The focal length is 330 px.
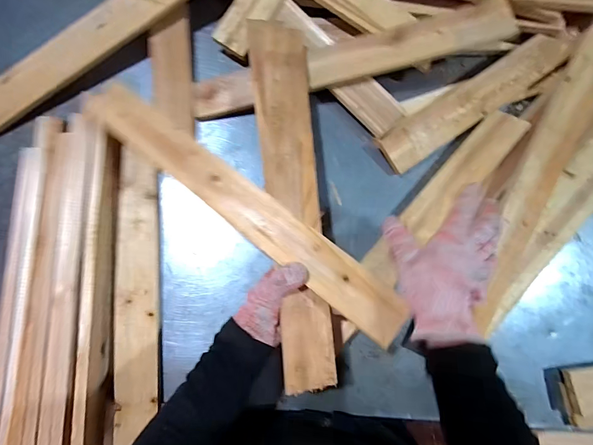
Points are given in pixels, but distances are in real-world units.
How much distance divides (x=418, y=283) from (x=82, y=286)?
42.1cm

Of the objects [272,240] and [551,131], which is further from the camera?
[551,131]

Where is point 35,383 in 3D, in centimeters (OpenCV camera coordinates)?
(-32.9, 20.2, 42.1)

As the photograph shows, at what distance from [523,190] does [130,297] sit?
0.597 metres

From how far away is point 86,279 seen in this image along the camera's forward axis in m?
0.443

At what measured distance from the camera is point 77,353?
0.429m

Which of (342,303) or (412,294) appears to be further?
(342,303)

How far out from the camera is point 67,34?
504 millimetres

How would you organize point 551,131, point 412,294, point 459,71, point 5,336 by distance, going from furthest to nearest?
point 459,71, point 551,131, point 5,336, point 412,294

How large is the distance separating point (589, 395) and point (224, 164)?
59.9 cm

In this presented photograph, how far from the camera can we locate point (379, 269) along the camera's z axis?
47.7 centimetres

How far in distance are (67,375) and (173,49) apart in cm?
49.0

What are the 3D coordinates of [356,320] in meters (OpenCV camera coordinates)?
(0.069, 0.112, 0.381)

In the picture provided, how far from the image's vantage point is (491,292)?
487 mm

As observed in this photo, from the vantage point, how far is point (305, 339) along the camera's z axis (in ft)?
1.277

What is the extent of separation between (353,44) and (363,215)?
0.269m

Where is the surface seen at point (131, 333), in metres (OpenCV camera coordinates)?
(-0.234, 0.158, 0.474)

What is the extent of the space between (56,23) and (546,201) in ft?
2.904

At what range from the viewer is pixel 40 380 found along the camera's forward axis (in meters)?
0.422

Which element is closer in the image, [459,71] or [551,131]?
[551,131]

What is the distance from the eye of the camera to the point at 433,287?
341mm

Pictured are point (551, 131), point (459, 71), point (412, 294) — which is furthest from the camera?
point (459, 71)

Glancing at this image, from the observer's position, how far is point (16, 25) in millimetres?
590
